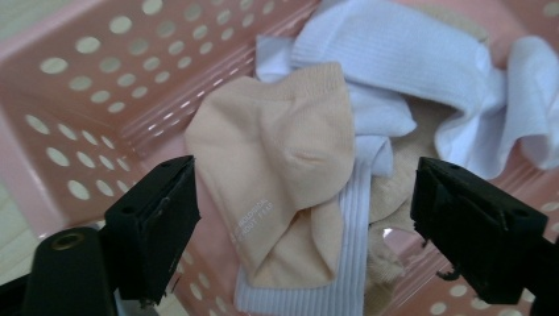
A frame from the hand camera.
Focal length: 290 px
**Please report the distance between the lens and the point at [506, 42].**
0.202 metres

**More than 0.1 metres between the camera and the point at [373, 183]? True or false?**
True

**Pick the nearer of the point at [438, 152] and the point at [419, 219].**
The point at [419, 219]

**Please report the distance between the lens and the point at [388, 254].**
0.165 metres

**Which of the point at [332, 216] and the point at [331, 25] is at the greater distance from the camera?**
The point at [331, 25]

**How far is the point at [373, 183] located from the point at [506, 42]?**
0.154 metres

